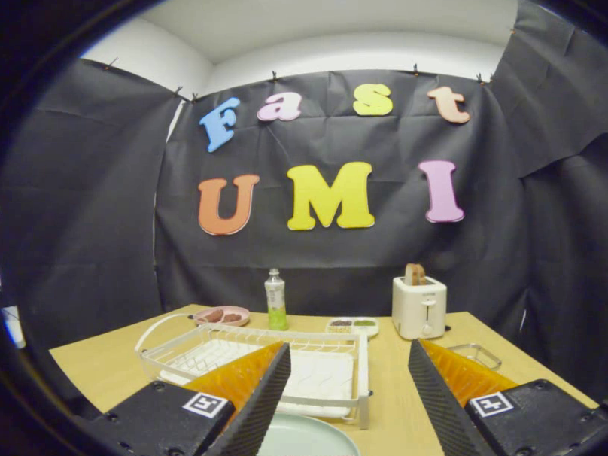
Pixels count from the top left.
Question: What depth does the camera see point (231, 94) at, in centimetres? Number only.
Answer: 110

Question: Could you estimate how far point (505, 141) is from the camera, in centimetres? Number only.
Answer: 71

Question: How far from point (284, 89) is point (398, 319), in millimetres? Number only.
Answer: 1243

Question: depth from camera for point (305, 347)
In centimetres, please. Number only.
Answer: 52

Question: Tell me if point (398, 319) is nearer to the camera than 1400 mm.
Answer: yes

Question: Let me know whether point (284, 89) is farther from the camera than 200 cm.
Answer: no

